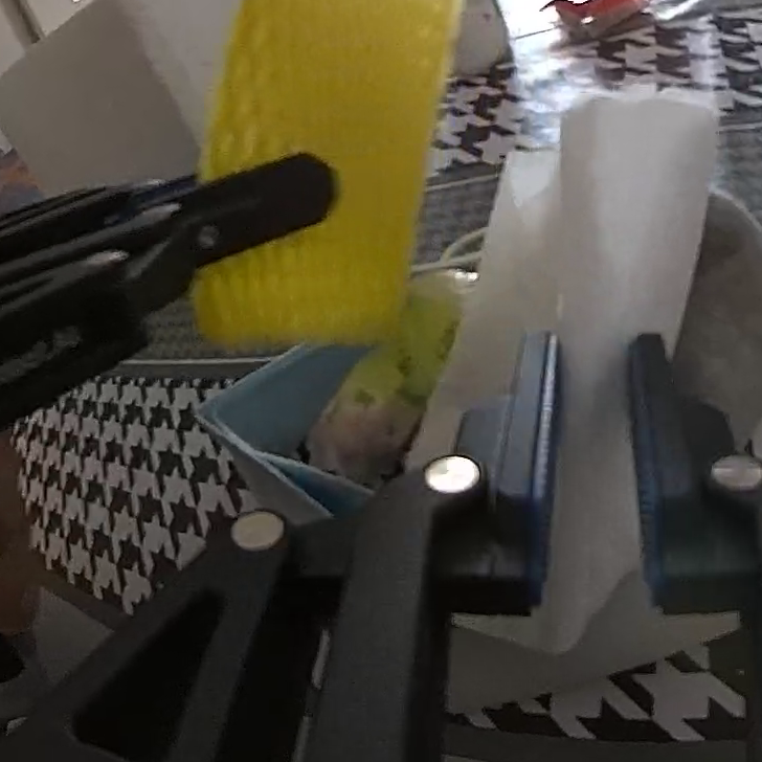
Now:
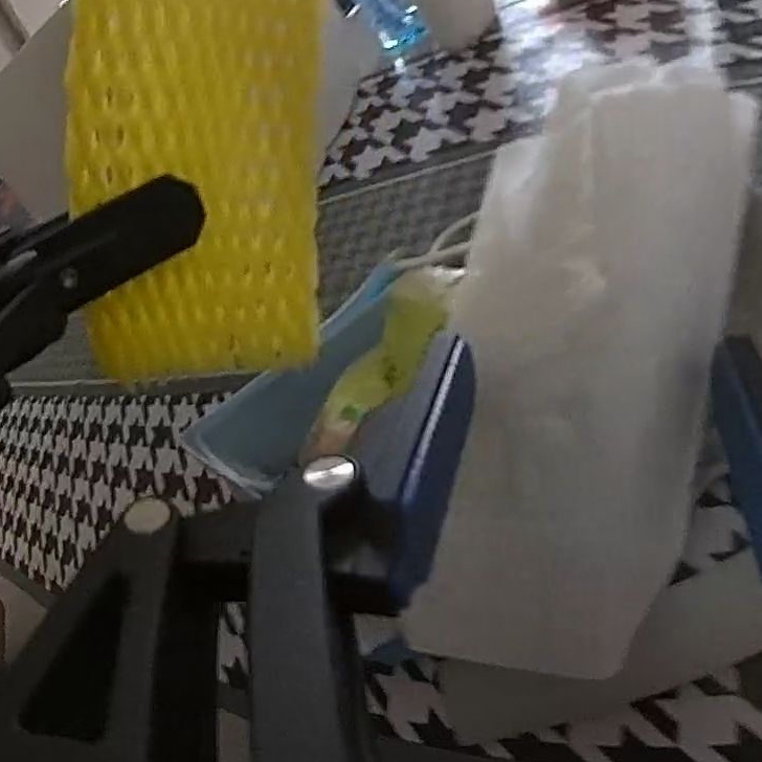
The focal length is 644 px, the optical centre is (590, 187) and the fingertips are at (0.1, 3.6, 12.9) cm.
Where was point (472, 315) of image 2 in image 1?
[481, 315]
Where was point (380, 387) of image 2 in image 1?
[395, 375]
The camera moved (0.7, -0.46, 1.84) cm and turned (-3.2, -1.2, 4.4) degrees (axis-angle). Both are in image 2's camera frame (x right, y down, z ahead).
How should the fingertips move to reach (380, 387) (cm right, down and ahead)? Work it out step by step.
Match in image 1: (395, 375)
Lens distortion: too large to triangulate
Depth by eye ≈ 15.1 cm
Right of the camera ≈ -5.3 cm
Down from the camera ≈ 5.1 cm
Offset = (right, down, depth) - fingertips = (-5.3, 5.1, 15.1) - (0.1, 3.6, 12.9) = (-5.4, 1.5, 2.2) cm
Would the fingertips close on that exact spot? no
